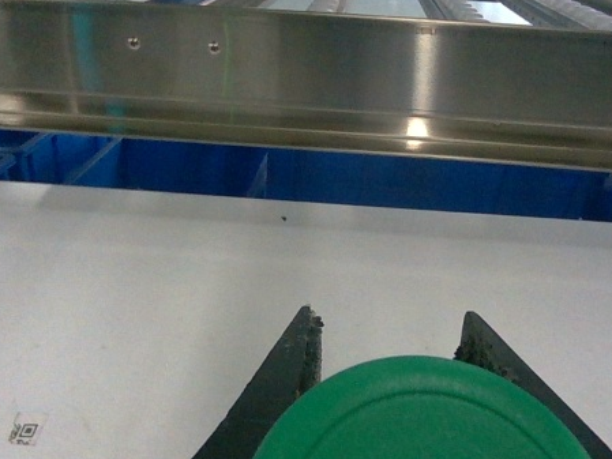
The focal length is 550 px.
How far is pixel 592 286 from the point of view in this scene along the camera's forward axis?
418 millimetres

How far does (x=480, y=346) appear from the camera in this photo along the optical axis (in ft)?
0.252

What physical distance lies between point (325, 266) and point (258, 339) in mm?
85

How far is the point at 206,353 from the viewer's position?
369 mm

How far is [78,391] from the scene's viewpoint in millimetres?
346

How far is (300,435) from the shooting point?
6.7cm

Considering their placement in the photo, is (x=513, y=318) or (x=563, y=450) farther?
(x=513, y=318)

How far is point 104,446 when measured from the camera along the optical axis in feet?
1.049

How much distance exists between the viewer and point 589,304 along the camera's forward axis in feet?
1.325

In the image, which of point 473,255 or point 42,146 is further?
point 42,146

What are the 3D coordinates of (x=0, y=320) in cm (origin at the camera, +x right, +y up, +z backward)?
(-20.9, -6.2, -39.0)

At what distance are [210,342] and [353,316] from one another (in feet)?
0.329

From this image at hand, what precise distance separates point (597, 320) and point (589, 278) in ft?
0.144

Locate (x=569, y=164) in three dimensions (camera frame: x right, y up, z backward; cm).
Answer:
(19.6, 4.9, -39.4)

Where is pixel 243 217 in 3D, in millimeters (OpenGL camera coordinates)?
(-53, 11, -476)

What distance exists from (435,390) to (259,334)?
0.319 meters

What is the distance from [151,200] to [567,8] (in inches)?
21.92

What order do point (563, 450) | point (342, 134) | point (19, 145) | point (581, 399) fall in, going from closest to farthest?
point (563, 450) → point (581, 399) → point (342, 134) → point (19, 145)

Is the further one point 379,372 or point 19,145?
point 19,145

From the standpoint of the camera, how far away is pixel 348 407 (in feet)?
0.223

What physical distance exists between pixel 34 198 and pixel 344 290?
290mm

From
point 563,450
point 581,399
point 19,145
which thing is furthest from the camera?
point 19,145

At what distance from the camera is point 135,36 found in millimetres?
380
